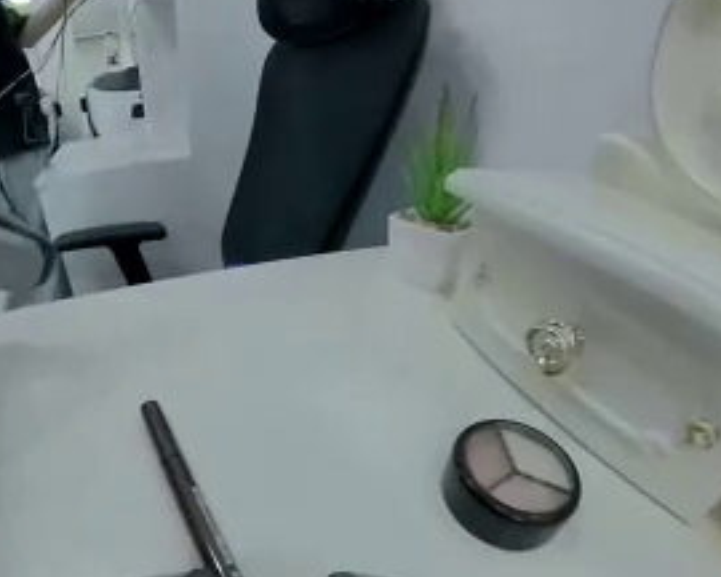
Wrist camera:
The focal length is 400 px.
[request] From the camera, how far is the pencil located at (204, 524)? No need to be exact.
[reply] ~0.11 metres
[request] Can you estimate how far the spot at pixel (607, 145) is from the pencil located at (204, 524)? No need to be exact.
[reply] ~0.31 metres
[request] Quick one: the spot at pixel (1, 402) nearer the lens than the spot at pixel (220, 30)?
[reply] Yes
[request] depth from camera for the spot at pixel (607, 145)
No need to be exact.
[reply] ~0.25 metres
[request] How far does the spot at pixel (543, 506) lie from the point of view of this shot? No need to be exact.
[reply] ~0.12 metres
